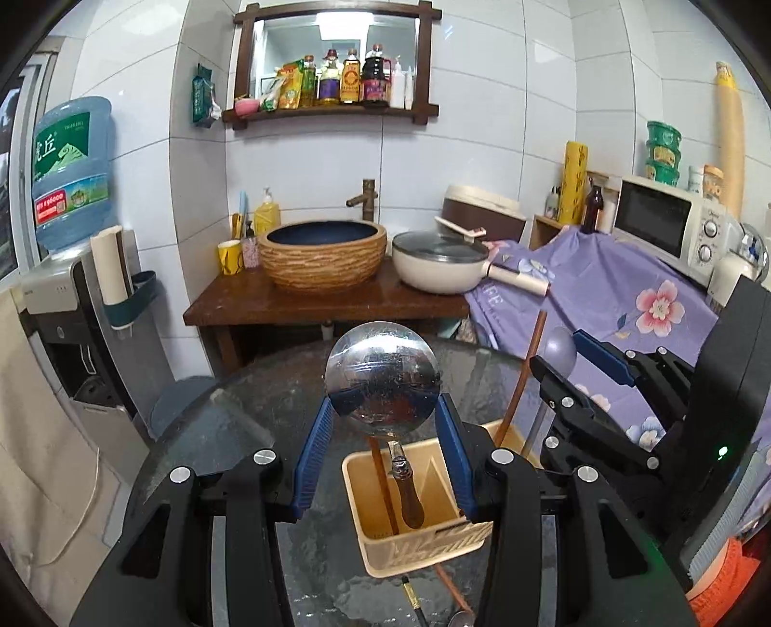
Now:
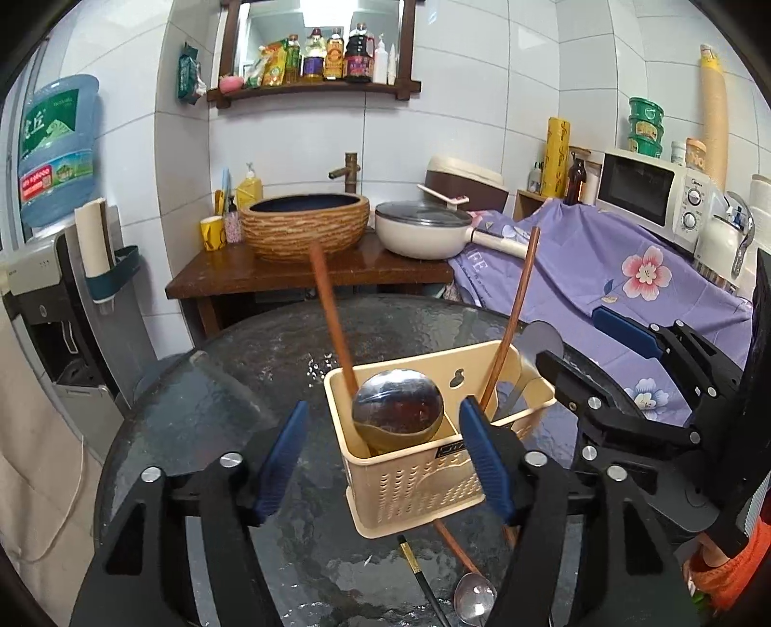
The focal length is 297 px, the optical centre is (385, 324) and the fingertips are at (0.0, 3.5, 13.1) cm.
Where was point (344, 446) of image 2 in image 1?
[355, 512]
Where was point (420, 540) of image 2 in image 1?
[421, 580]
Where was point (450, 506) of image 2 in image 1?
[449, 552]
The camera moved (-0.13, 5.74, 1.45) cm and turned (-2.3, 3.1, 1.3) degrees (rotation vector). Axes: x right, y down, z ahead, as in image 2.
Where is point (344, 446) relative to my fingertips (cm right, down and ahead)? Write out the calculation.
Match in image 1: (355, 512)
Lens distortion: too large to triangulate
Estimated depth ≈ 13.7 cm
Right of the camera ≈ -2.0 cm
Down from the camera ≈ 6.0 cm
From the fingertips = (right, down, depth) - fingertips = (-2.0, 6.0, 13.7) - (0.0, 3.5, 13.1) = (-2.0, 2.5, 0.6) cm
Is that point where the fingertips would close? no
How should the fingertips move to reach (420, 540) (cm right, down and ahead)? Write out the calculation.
Match in image 1: (421, 580)
Lens distortion: too large to triangulate
Estimated depth ≈ 21.9 cm
Right of the camera ≈ 3.2 cm
Down from the camera ≈ 19.8 cm
From the fingertips = (right, down, depth) - fingertips = (3.2, 19.8, 21.9) - (0.0, 3.5, 13.1) = (3.2, 16.3, 8.8) cm
Is that point where the fingertips would close? no
